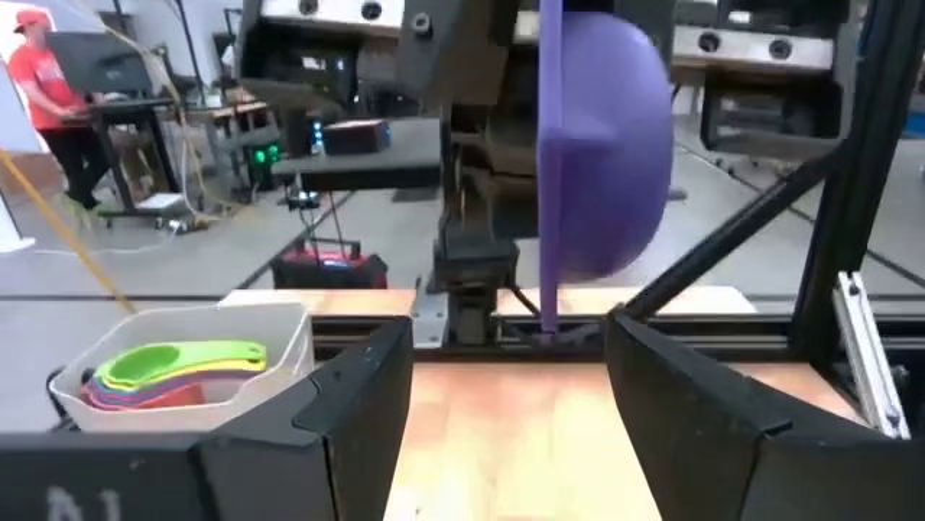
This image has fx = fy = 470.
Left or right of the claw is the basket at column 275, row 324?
left
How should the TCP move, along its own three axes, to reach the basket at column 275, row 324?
left by 21.4 cm, down by 17.3 cm and forward by 34.7 cm
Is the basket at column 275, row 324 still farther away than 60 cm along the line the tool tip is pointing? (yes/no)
no
